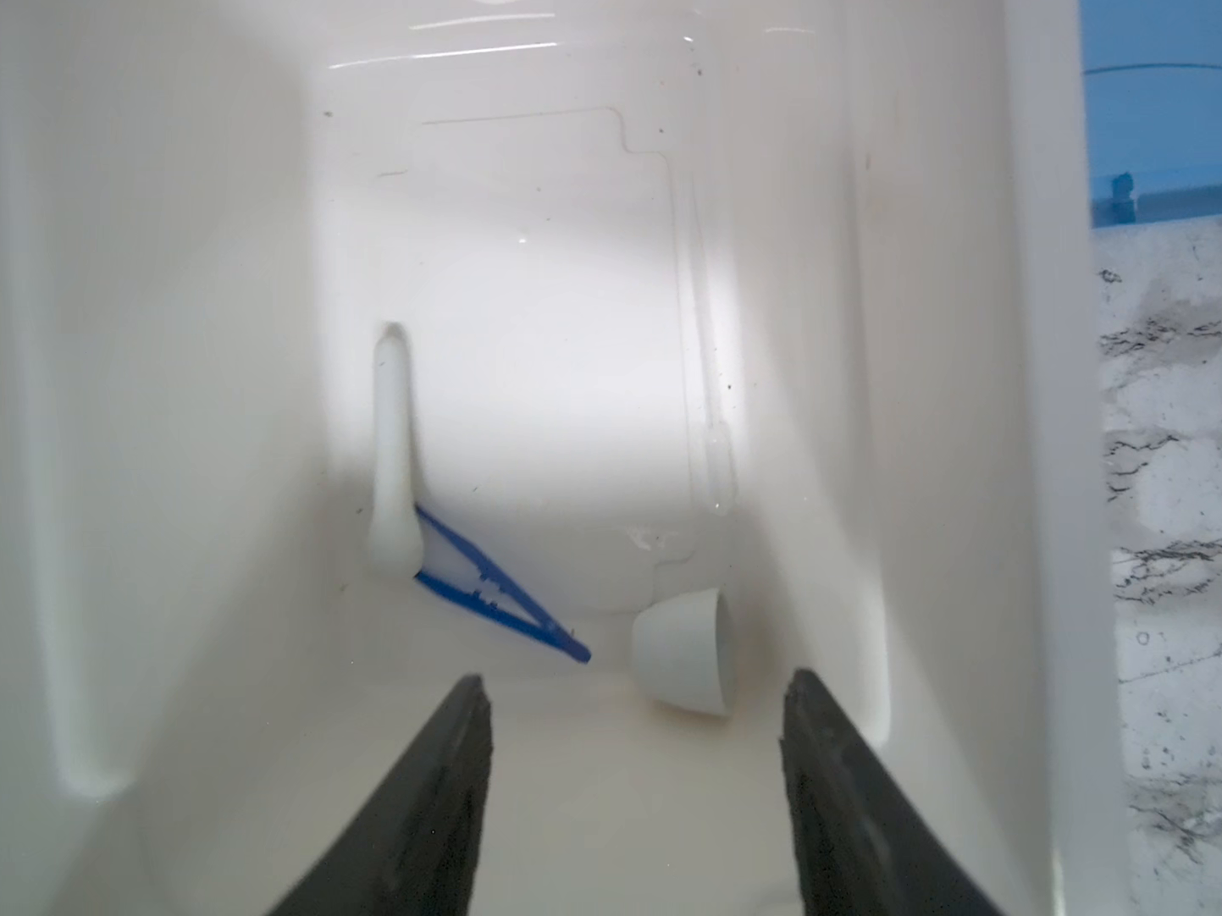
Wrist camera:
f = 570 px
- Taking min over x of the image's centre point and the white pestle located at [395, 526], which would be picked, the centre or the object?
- the object
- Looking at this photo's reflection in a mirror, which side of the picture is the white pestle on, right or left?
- right
